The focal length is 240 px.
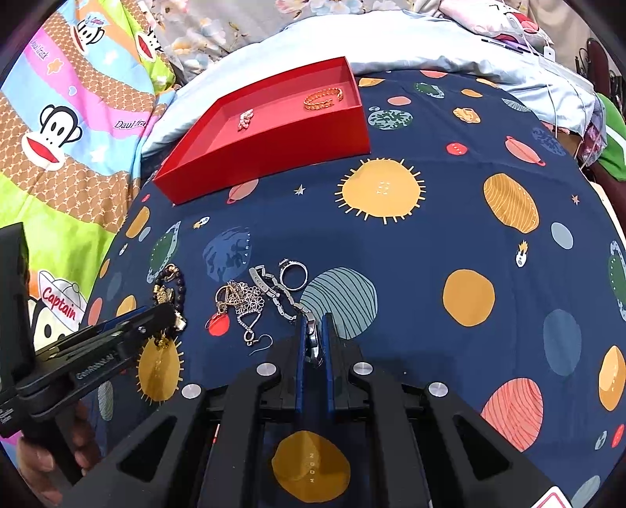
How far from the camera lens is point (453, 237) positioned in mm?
139

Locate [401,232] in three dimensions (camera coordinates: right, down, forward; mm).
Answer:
(58, -21, 153)

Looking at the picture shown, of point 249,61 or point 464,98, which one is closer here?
point 464,98

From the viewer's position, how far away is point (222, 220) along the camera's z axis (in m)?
0.216

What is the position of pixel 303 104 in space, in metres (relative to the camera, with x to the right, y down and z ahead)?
(-0.016, -0.235, 0.303)

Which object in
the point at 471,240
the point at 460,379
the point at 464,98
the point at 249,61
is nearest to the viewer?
the point at 460,379

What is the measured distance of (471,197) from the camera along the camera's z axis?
0.148m

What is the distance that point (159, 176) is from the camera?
0.720 feet

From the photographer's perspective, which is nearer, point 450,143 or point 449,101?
point 450,143

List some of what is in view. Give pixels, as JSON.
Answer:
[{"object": "silver bracelet", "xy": [277, 293]}]

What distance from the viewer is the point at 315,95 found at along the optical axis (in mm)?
301

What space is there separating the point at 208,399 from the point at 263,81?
435 millimetres

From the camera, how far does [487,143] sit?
0.169m

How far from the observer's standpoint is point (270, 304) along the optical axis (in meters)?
0.158

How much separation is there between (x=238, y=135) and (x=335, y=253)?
0.886ft

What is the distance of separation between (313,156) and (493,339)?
20.0 cm

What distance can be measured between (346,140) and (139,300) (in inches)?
10.09

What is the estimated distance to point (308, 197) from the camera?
19.4 centimetres
